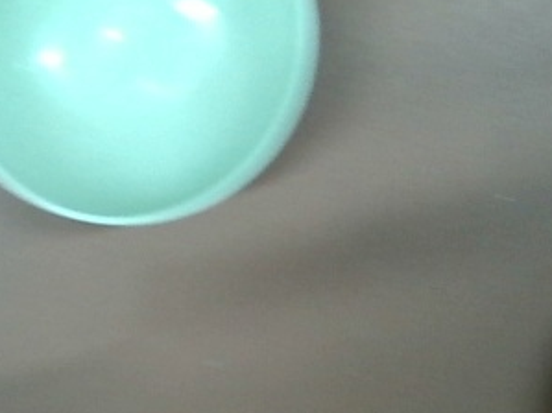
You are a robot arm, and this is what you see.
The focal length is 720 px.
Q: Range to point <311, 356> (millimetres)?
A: Approximately 320 millimetres.
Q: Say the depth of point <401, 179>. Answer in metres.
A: Point <401, 179> sits about 0.315 metres away.
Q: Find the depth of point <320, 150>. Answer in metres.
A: 0.310 metres, roughly.
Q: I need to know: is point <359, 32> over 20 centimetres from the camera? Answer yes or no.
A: yes
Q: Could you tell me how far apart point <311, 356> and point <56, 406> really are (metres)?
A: Estimated: 0.116 metres.
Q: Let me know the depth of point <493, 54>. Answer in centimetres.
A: The depth is 31.3 centimetres.
